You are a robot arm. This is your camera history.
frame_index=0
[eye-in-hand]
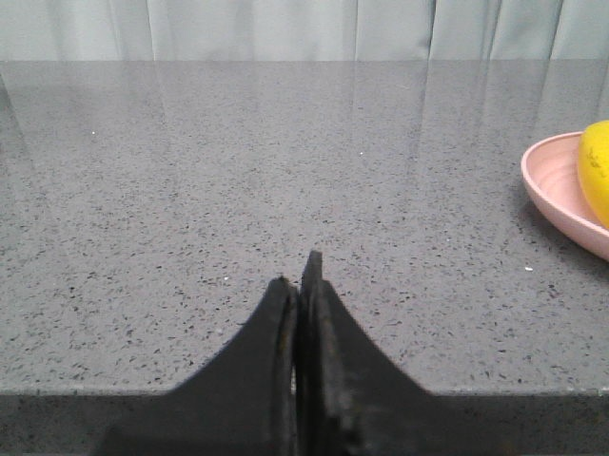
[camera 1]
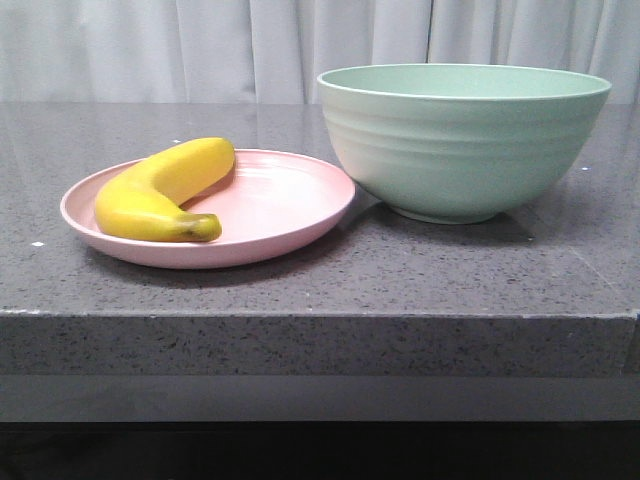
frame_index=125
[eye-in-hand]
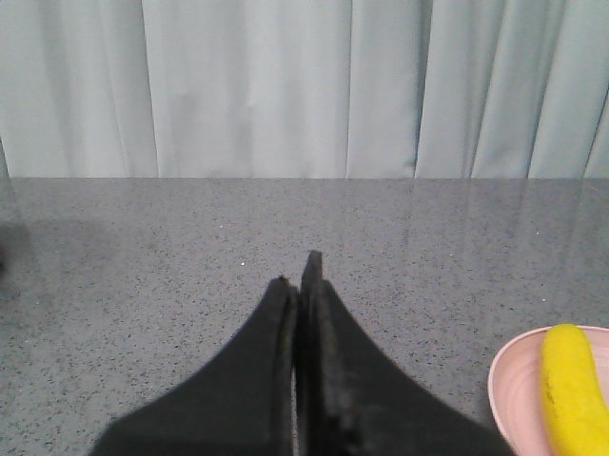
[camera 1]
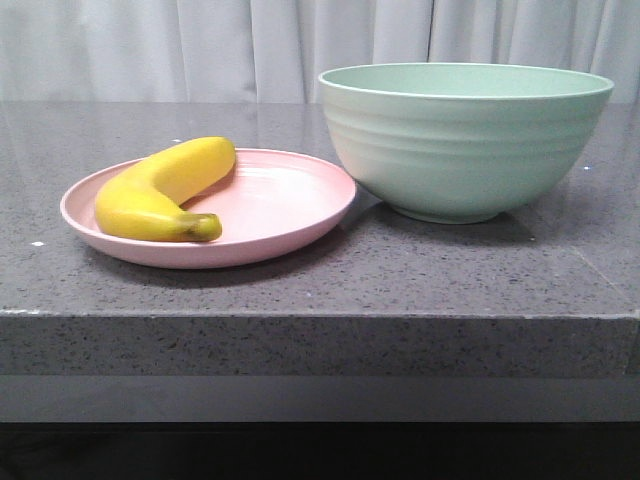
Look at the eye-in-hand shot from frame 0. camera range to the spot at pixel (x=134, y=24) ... 28.2 in
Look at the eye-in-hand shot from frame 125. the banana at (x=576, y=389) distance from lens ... 12.5 in
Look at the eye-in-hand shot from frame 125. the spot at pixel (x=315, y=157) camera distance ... 30.7 in
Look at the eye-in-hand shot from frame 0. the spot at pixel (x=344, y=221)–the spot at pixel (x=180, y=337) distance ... 5.0 in
